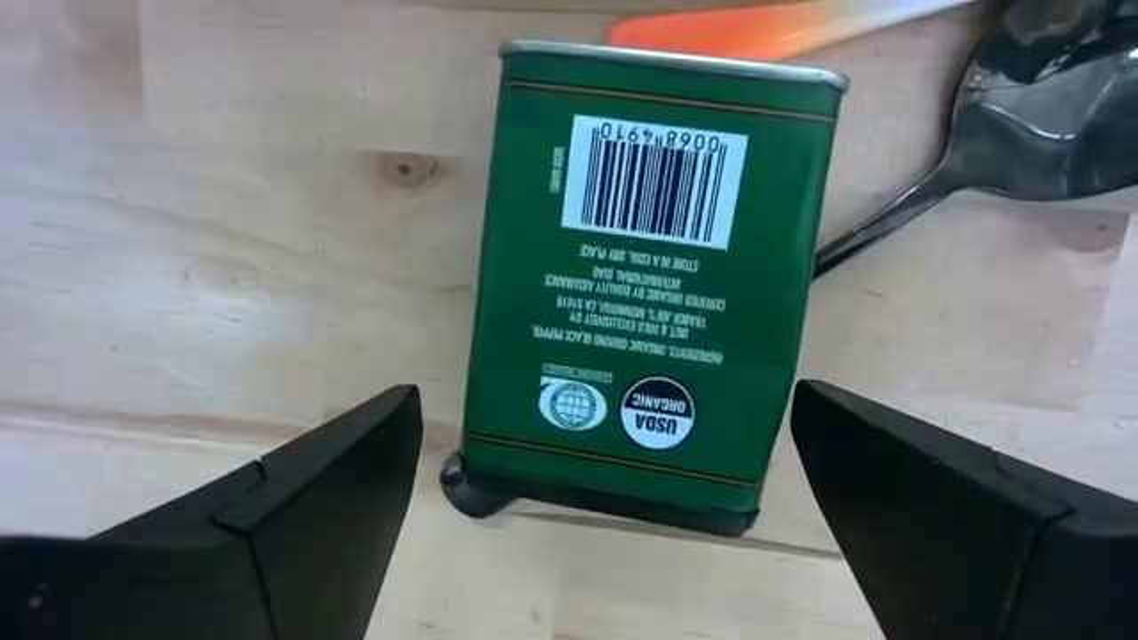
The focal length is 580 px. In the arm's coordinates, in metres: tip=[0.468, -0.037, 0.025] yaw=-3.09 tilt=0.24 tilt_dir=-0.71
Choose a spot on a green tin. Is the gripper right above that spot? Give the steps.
Green tin: pixel (642, 283)
Spot straight below the gripper: (622, 415)
Offset right in the image ≈ 0.003 m
Offset up in the image ≈ 0.026 m
Image right, in the arm's axes = (cos(yaw), sin(yaw)) = (cos(-3.09), sin(-3.09)) = (-0.999, -0.052)
Image up, in the arm's axes = (-sin(yaw), cos(yaw)) = (0.052, -0.999)
Move = offset right × image right + offset up × image up = 0.003 × (-0.999, -0.052) + 0.026 × (0.052, -0.999) = (-0.002, -0.026) m
Target = tip + move = (0.468, -0.037) + (-0.002, -0.026) = (0.466, -0.063) m
Distance to move = √((-0.002)² + (-0.026)²) = 0.026 m
Lined up (within 0.02 m)? 0.026 ≥ 0.02, so no
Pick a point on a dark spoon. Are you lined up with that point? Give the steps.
Dark spoon: pixel (1042, 107)
Spot straight below the gripper: (622, 415)
Offset right in the image ≈ 0.074 m
Offset up in the image ≈ 0.057 m
Image right, in the arm's axes = (cos(yaw), sin(yaw)) = (cos(-3.09), sin(-3.09)) = (-0.999, -0.052)
Image up, in the arm's axes = (-sin(yaw), cos(yaw)) = (0.052, -0.999)
Move = offset right × image right + offset up × image up = 0.074 × (-0.999, -0.052) + 0.057 × (0.052, -0.999) = (-0.071, -0.061) m
Target = tip + move = (0.468, -0.037) + (-0.071, -0.061) = (0.397, -0.098) m
Distance to move = √((-0.071)² + (-0.061)²) = 0.094 m
Lined up (within 0.02 m)? 0.094 ≥ 0.02, so no
